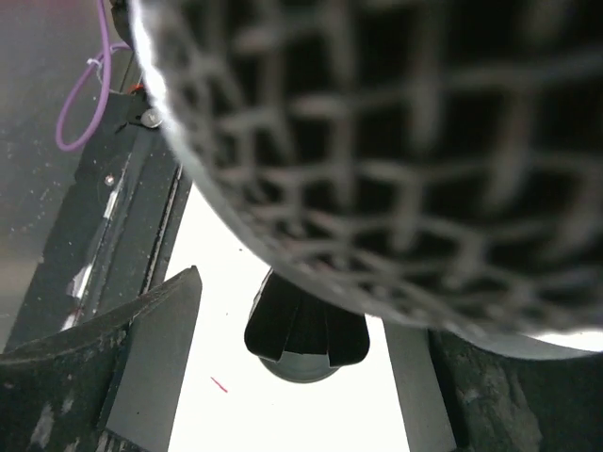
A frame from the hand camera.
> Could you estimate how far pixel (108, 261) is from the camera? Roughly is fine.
roughly 0.42 meters
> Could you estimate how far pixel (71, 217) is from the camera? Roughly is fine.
roughly 0.44 meters
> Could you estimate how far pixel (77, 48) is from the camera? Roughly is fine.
roughly 0.54 meters
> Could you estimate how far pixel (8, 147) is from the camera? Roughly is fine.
roughly 0.47 meters
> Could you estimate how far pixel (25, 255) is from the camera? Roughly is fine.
roughly 0.42 meters
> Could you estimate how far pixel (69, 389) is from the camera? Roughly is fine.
roughly 0.07 meters
